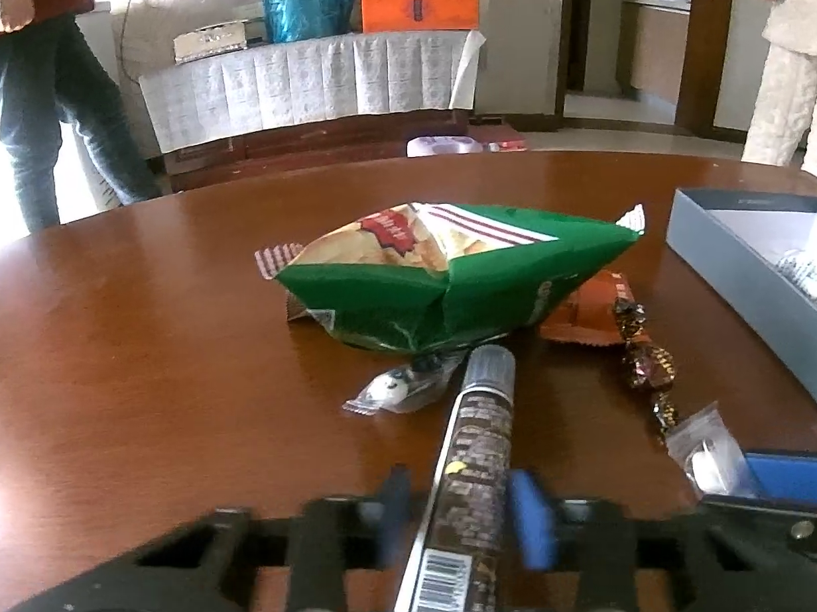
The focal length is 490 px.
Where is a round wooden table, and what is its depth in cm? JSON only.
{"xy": [150, 349], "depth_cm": 23.1}
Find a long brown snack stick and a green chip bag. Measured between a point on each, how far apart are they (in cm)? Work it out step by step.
Long brown snack stick: at (479, 448), depth ≈ 15.9 cm
Green chip bag: at (449, 276), depth ≈ 16.8 cm
Gap in the image plane ≈ 5.8 cm
Depth gap = 16.8 - 15.9 = 0.9 cm
Total distance = sqrt(gap in the image plane^2 + depth gap^2) = sqrt(5.8^2 + 0.9^2) = 5.9 cm
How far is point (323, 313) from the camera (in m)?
0.17
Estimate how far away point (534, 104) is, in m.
2.08
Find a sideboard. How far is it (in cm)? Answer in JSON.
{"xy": [316, 84], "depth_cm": 147.0}
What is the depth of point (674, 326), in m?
0.25
